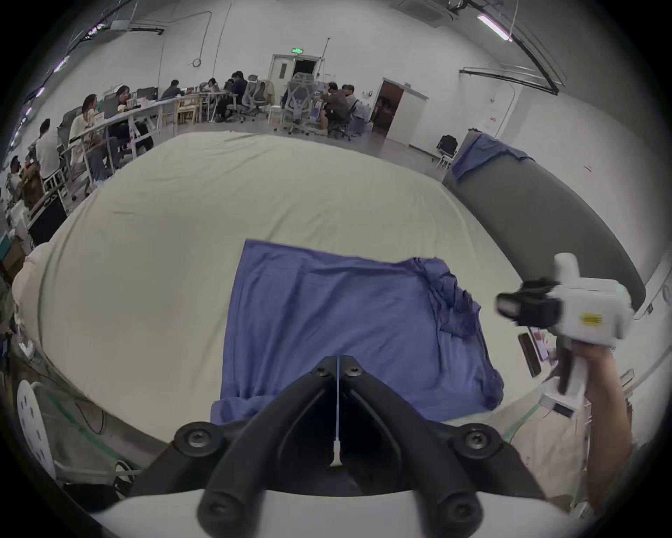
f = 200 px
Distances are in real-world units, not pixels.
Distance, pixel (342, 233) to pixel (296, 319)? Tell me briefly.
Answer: Straight line: 0.279 m.
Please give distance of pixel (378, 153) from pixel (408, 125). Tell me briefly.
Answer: About 3.547 m, straight-line.
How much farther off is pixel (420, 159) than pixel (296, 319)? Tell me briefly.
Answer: The gap is 4.750 m.
